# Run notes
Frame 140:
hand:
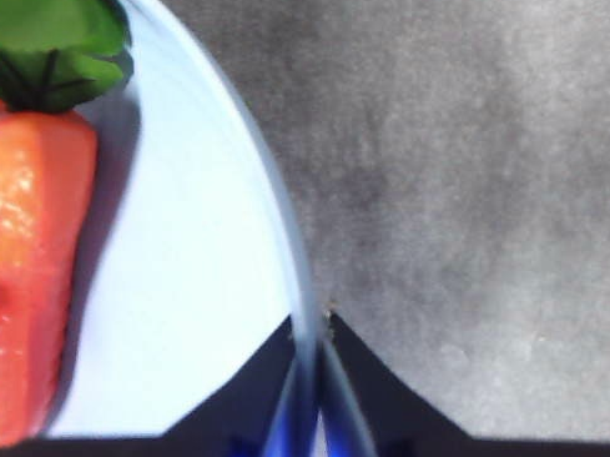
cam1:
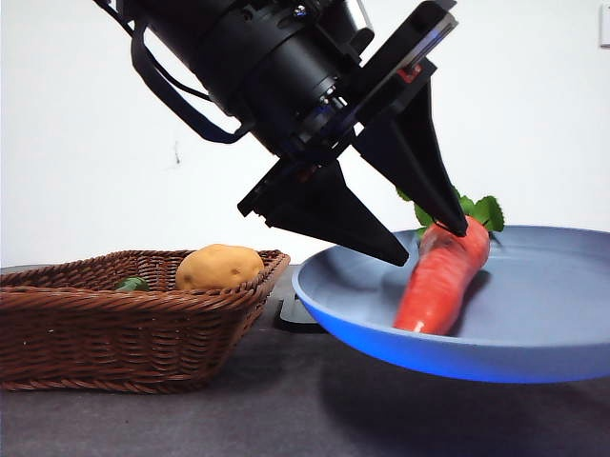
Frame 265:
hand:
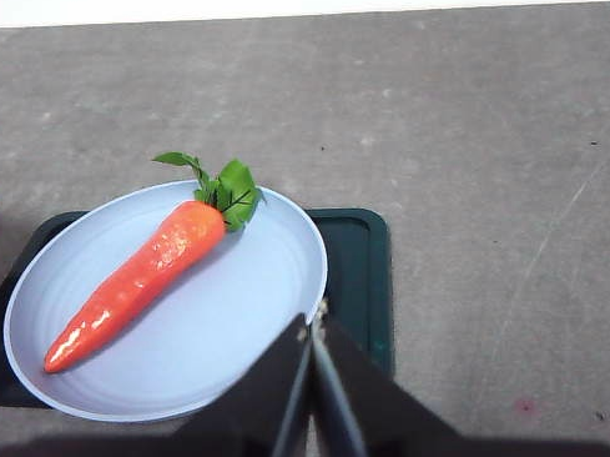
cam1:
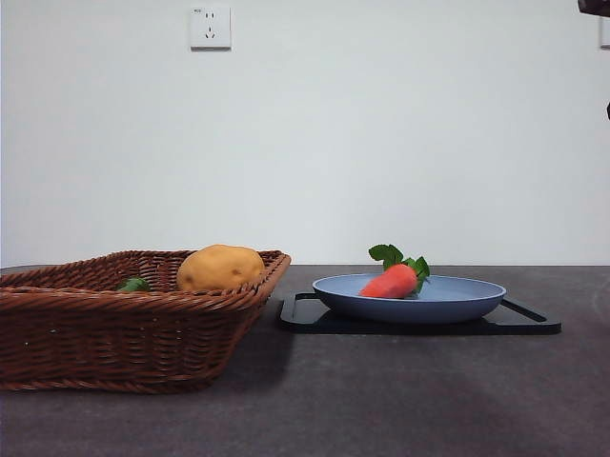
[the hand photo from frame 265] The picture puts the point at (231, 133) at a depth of 530 millimeters.
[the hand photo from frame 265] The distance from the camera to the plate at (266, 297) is 365 millimeters.
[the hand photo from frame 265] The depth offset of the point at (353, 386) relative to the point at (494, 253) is -292 millimeters.
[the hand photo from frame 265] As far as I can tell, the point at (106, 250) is 400 millimeters from the camera.
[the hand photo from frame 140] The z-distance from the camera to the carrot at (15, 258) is 173 millimeters.
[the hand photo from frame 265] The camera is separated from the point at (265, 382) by 95 millimeters.
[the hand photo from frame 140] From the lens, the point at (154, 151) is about 165 millimeters away.
